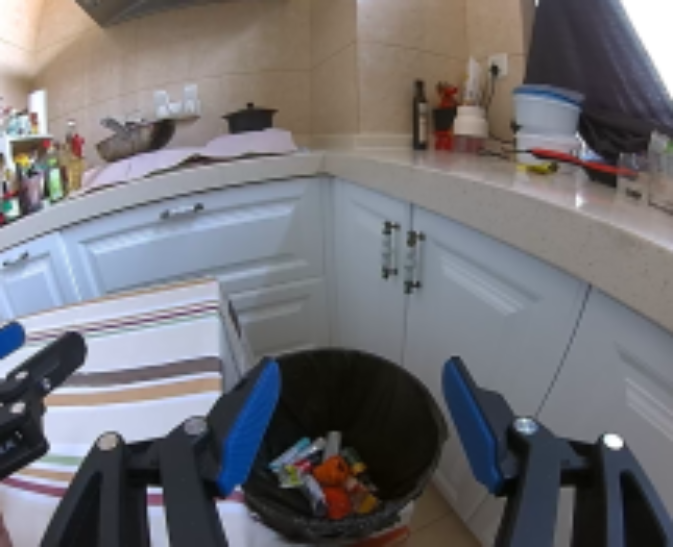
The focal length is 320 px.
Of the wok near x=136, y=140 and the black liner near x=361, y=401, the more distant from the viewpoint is the wok.
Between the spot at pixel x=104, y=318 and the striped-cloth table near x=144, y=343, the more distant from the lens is the spot at pixel x=104, y=318.
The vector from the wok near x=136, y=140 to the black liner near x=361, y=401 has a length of 0.970 meters.
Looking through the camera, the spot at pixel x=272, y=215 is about 0.873 meters away.
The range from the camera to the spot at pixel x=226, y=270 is 0.887 meters.
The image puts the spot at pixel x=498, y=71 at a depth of 0.816 meters.
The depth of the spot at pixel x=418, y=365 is 0.623 meters.
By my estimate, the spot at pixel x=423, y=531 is 0.526 meters from the camera.
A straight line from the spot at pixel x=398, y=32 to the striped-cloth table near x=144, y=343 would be 1.093 meters long.
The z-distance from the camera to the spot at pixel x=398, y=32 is 0.816 meters.
